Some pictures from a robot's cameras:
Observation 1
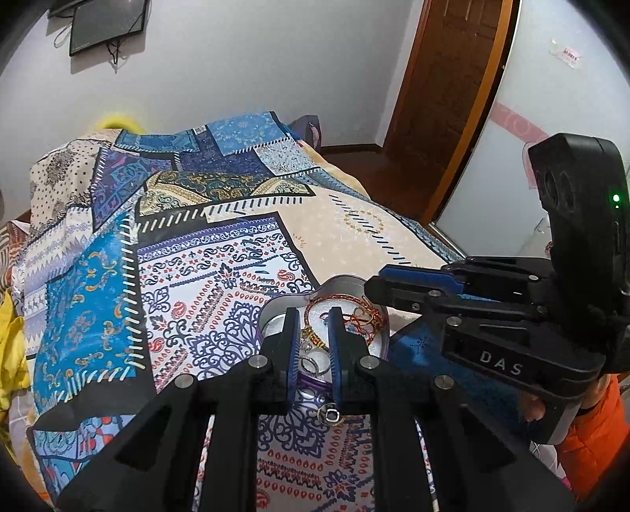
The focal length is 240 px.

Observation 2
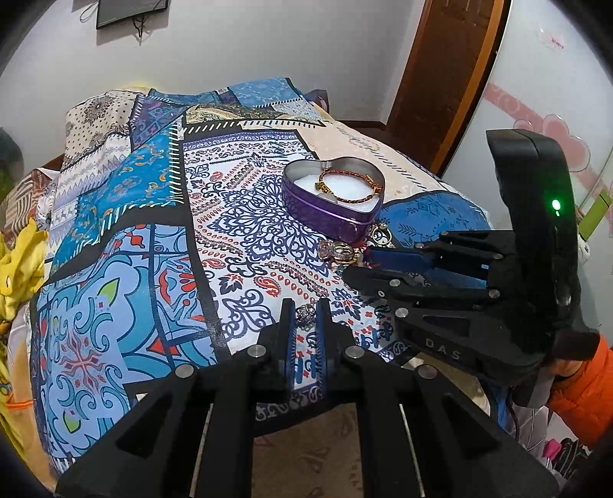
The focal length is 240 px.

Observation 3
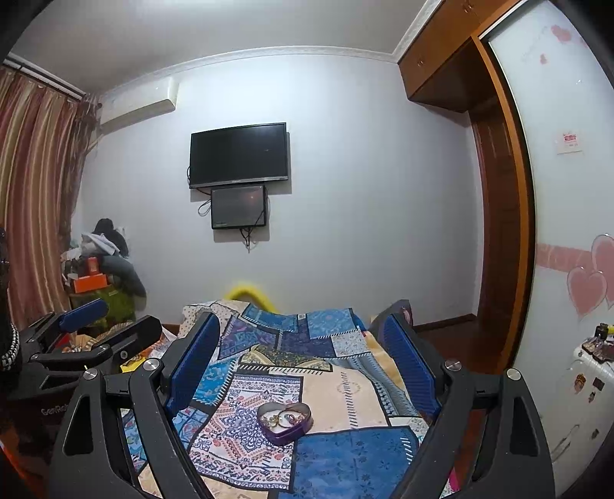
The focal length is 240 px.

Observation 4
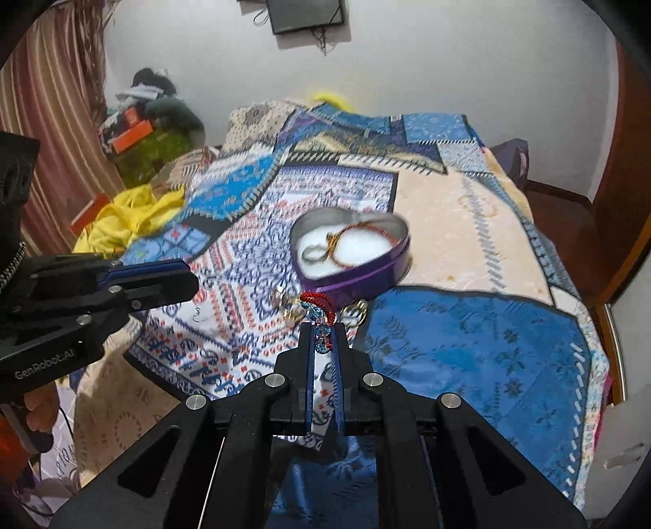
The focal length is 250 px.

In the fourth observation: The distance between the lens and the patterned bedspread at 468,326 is 0.15 m.
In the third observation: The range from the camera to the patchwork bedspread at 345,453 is 0.27 m.
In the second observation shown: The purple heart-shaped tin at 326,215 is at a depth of 0.19 m.
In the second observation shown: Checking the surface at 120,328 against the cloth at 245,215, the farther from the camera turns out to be the cloth at 245,215.
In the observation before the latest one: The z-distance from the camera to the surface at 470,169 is 1.69 m.
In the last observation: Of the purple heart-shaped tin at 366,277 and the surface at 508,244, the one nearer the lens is the purple heart-shaped tin at 366,277.
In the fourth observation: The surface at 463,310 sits 0.16 m from the camera.
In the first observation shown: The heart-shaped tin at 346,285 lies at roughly 0.20 m from the camera.
